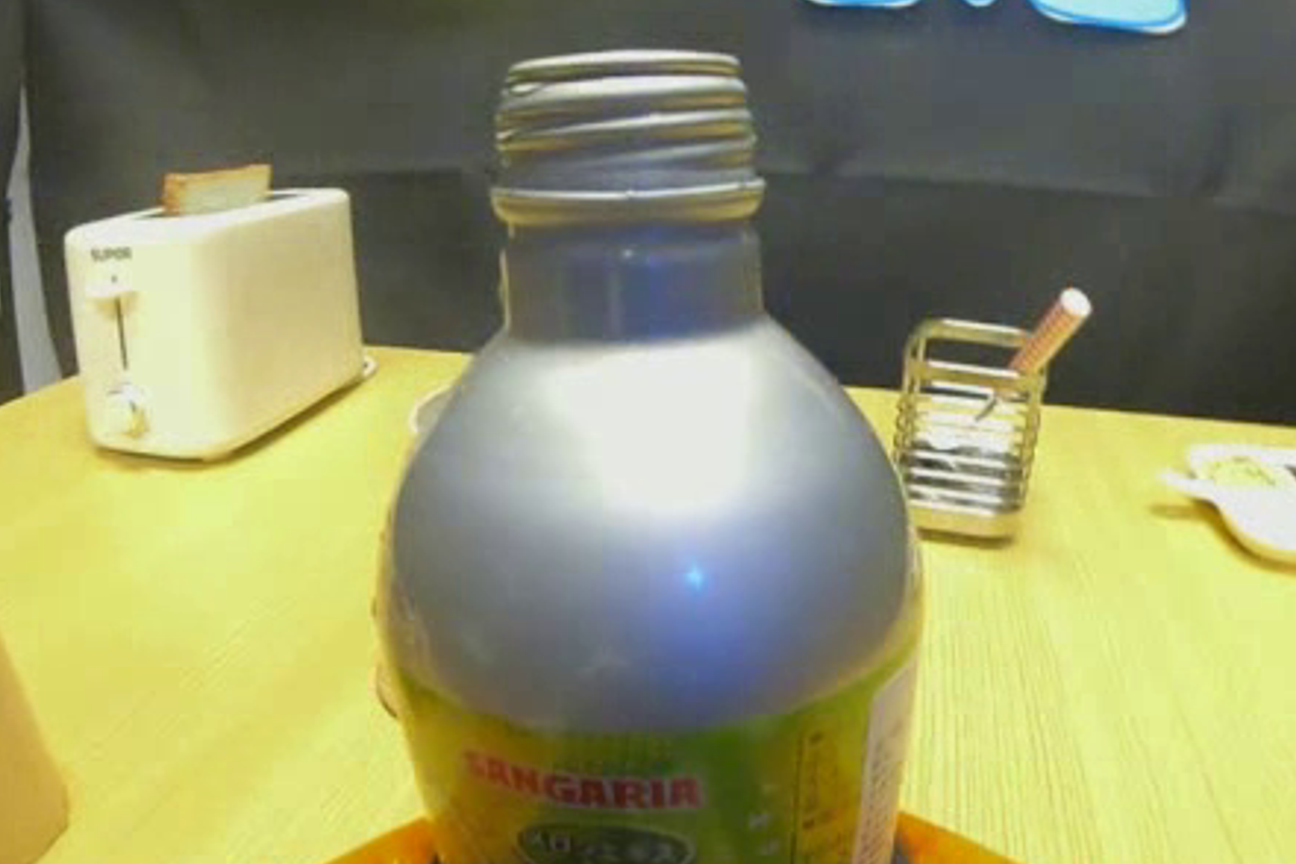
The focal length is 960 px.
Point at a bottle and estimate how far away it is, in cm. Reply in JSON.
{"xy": [656, 559], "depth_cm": 8.5}
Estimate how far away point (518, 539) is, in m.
0.087
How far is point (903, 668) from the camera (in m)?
0.099
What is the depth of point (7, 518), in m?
0.487
